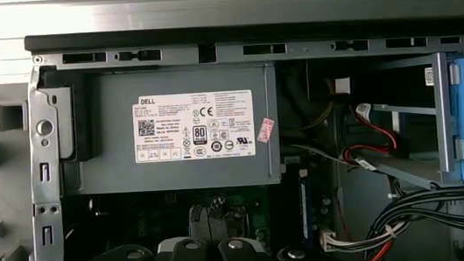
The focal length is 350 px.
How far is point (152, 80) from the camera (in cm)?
22.3
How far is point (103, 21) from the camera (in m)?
0.382
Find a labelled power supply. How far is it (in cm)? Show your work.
Location: (178, 130)
Endpoints: (90, 132), (265, 123)
Apparent span = sqrt((265 - 90)**2 + (132 - 123)**2) = 175 px
Real span ~ 11.2 cm
Depth = focal length * real span / apparent span = 350 * 11.2 / 175 = 22.4 cm
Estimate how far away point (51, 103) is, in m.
0.209
